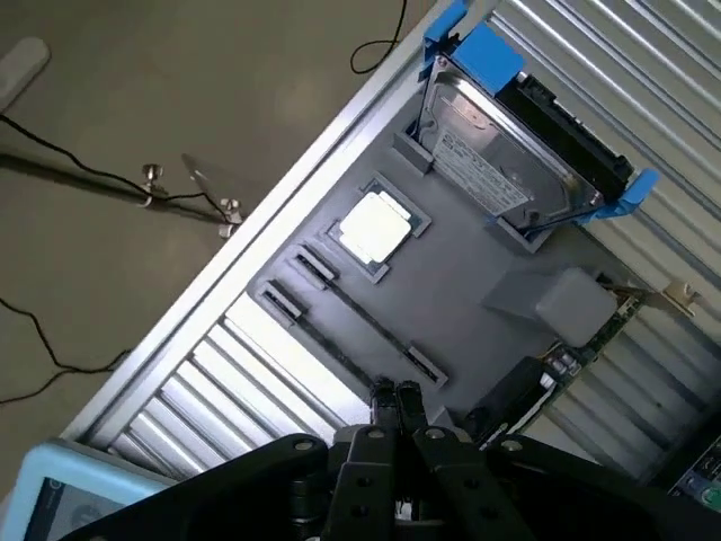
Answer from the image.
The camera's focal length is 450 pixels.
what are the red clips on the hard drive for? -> the clips around the hard drive are blue, not red, and they look like part of a bracket that holds it.
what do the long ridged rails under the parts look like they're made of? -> metal, probably aluminium
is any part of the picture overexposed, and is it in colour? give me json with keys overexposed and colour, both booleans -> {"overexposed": true, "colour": true}
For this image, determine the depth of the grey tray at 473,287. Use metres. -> 0.33
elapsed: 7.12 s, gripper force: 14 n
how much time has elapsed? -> 7.12 s have elapsed.
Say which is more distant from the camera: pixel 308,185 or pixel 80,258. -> pixel 80,258
